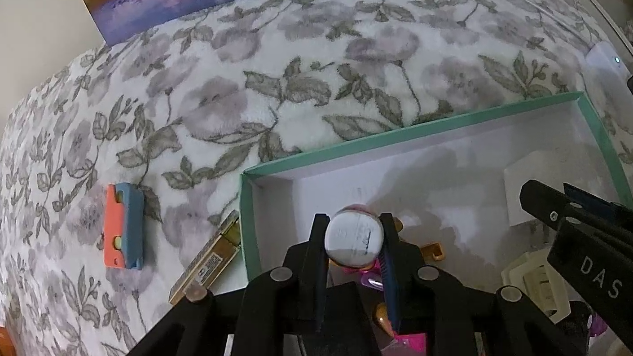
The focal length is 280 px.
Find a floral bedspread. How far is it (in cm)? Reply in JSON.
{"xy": [307, 67], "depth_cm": 22.9}
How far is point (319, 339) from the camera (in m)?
0.119
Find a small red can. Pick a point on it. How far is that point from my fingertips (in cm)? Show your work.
Where the fingertips would meet: at (349, 223), depth ≈ 13.1 cm
Small red can: at (353, 238), depth ≈ 9.5 cm
Forward = object depth - fingertip depth = 9.5 - 13.1 = -3.6 cm
Right of the fingertips ≈ 0.1 cm
Down from the fingertips ≈ -0.4 cm
Straight-line distance = √(forward² + right² + down²) = √((-3.6)² + 0.1² + (-0.4)²) = 3.6 cm
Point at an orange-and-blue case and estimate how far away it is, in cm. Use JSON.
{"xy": [124, 227], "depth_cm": 15.3}
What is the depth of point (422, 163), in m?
0.187
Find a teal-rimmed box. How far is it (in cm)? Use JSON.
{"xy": [441, 134], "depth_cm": 18.3}
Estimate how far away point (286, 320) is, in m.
0.064
